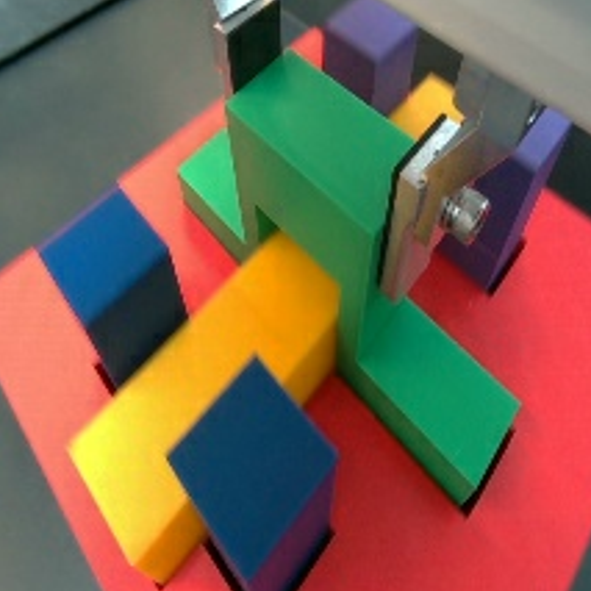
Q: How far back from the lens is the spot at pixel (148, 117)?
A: about 0.329 m
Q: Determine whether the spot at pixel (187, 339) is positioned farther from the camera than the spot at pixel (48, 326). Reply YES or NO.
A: NO
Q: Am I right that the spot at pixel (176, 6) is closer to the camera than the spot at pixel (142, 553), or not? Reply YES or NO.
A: NO
